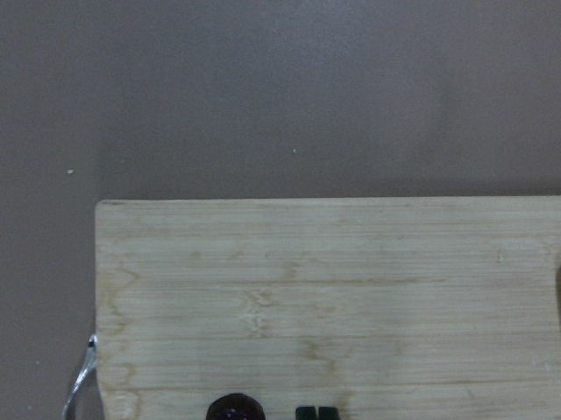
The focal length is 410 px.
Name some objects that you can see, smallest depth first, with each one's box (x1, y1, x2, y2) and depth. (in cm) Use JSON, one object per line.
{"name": "wooden cutting board", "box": [96, 197, 561, 420], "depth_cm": 19.0}
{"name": "silver metal utensil", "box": [60, 333, 97, 420], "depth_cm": 19.6}

